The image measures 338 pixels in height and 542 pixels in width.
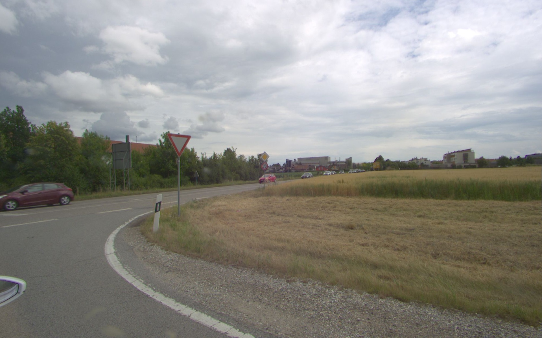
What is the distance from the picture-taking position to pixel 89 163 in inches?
1207

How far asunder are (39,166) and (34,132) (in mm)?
7135

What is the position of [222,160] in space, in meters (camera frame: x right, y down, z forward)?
(-11.13, -2.99, 63.39)

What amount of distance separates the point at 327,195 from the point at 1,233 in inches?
544

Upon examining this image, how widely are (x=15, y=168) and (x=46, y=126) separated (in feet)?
22.1

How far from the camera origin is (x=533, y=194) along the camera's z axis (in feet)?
43.9

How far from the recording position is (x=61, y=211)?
480 inches

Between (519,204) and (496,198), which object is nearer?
(519,204)

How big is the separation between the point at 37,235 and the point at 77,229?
934 millimetres

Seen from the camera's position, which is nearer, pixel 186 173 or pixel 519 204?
pixel 519 204

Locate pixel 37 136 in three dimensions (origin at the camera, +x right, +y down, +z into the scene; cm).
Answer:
(-2266, -356, 2688)

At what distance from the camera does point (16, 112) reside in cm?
3179

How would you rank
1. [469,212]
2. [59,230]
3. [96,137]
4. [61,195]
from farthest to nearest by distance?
[96,137] → [61,195] → [469,212] → [59,230]

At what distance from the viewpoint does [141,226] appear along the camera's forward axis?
7839mm

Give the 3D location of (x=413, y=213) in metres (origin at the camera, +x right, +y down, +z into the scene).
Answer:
(5.33, 1.42, 10.38)

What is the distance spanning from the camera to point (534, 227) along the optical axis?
7.93m

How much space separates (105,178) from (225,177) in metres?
24.9

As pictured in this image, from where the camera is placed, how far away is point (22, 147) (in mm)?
29884

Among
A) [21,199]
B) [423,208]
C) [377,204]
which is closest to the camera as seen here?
[423,208]

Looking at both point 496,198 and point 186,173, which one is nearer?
point 496,198

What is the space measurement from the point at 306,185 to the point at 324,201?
363cm

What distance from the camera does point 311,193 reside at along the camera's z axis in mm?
17517

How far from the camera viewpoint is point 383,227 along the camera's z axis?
7.74m
